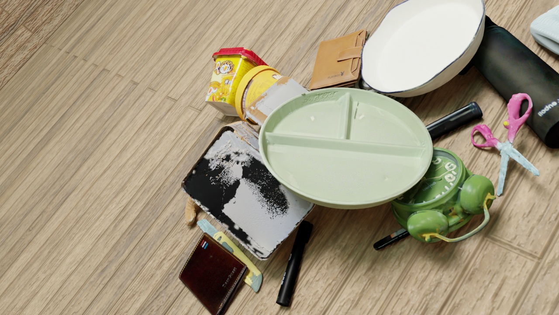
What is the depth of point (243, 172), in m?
0.553
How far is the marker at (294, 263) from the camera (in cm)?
60.8
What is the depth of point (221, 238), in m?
0.684
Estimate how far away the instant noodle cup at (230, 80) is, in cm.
87.5
